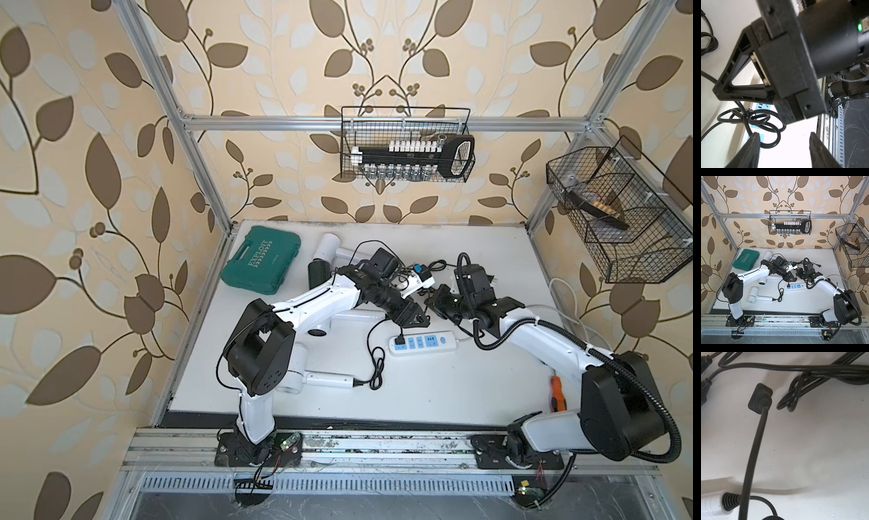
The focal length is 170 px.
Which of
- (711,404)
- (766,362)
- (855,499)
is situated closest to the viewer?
(855,499)

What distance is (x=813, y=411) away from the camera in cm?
18.4

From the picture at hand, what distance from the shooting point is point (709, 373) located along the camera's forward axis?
9.81 inches

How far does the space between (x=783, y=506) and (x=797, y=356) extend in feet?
0.503

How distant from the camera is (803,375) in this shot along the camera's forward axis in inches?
6.81

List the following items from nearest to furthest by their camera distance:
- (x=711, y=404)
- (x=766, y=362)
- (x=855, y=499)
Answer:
(x=855, y=499) < (x=766, y=362) < (x=711, y=404)

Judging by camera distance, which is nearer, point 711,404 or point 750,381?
point 750,381

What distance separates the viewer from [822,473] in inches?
7.07

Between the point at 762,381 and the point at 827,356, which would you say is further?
the point at 762,381

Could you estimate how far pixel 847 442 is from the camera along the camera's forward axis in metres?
0.172

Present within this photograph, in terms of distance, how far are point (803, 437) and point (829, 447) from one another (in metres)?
0.026

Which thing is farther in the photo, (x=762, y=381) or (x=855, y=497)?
(x=762, y=381)

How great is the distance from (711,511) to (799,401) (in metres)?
0.173

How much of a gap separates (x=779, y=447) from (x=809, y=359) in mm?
89

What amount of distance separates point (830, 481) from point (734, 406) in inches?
5.68

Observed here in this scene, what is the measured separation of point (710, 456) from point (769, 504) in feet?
0.397

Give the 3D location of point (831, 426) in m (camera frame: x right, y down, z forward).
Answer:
(0.041, -0.008, 0.177)

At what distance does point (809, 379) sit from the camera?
6.87 inches

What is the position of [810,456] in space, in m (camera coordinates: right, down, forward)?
(0.023, 0.020, 0.185)

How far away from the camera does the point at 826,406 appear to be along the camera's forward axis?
179mm

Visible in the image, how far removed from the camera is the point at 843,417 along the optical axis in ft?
0.570

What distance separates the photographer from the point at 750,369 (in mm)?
214

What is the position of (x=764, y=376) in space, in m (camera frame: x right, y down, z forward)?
(-0.027, -0.065, 0.206)
